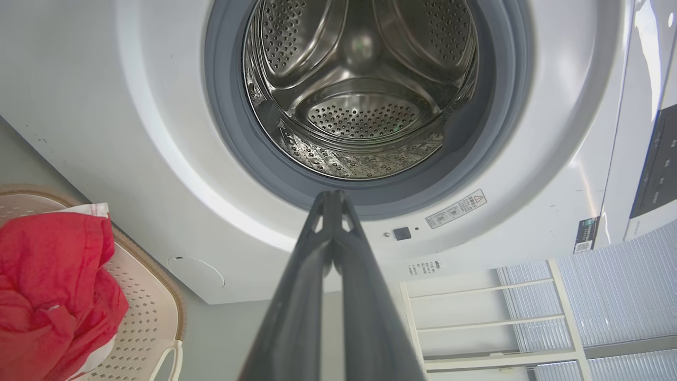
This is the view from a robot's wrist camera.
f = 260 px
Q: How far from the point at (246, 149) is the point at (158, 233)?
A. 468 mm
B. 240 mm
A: B
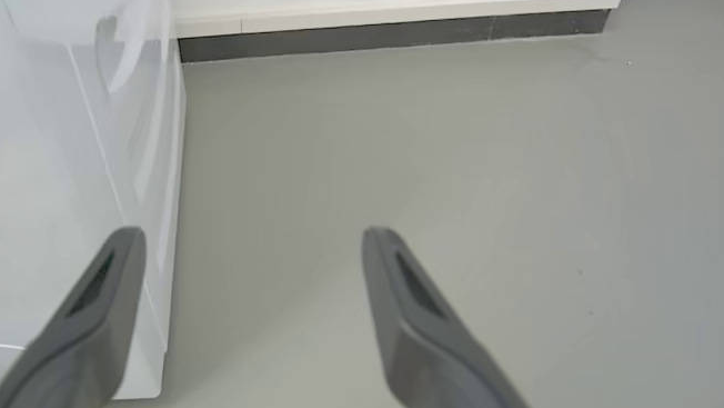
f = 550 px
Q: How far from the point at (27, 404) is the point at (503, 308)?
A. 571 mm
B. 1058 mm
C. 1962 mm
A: A
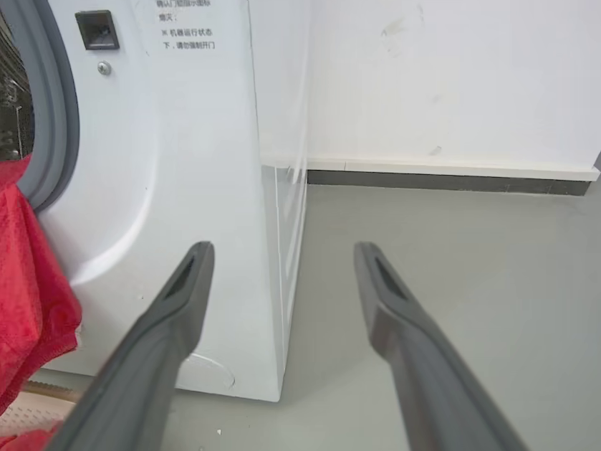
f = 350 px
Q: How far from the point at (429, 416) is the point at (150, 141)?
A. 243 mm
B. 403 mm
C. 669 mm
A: A
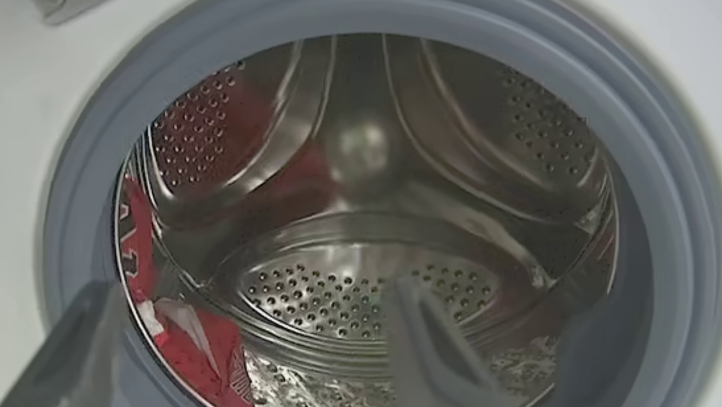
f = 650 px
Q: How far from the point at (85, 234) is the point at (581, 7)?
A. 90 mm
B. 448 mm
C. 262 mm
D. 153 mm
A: C
